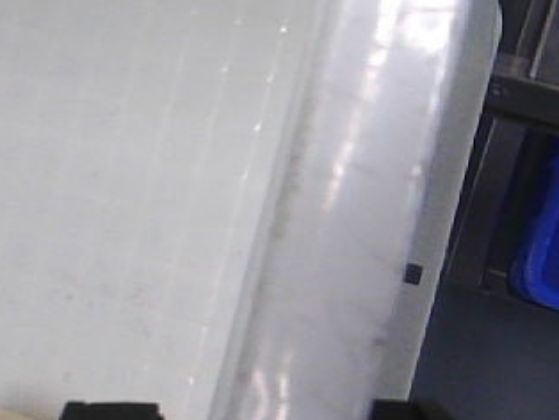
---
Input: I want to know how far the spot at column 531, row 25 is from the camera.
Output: About 0.431 m
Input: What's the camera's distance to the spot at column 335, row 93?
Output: About 0.091 m
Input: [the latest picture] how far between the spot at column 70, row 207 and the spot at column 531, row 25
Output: About 0.238 m
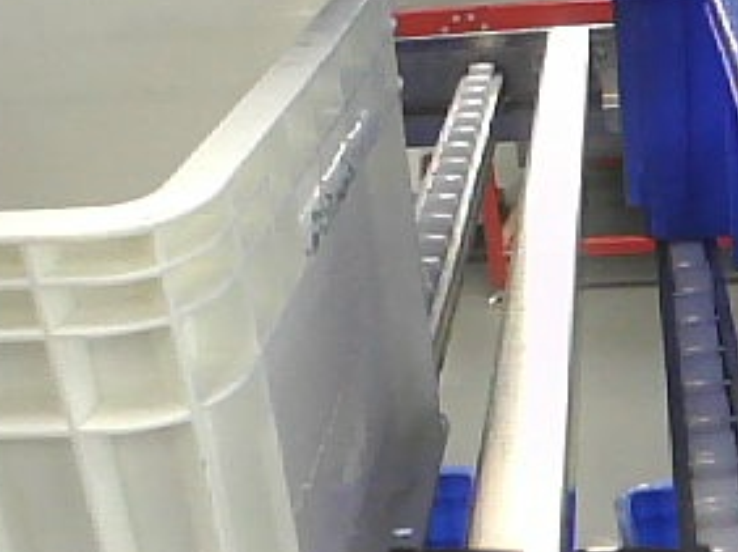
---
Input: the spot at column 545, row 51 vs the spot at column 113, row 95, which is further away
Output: The spot at column 545, row 51
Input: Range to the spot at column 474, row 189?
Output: About 0.965 m
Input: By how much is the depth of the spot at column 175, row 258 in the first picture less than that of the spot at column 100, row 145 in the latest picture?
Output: 0.258 m
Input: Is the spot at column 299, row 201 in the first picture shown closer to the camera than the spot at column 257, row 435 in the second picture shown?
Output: Yep
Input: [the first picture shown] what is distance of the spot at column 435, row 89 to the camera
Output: About 0.090 m
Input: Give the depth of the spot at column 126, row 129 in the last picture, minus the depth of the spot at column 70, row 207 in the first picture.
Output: 0.241 m
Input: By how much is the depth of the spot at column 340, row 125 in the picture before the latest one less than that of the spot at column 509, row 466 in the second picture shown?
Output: 0.426 m
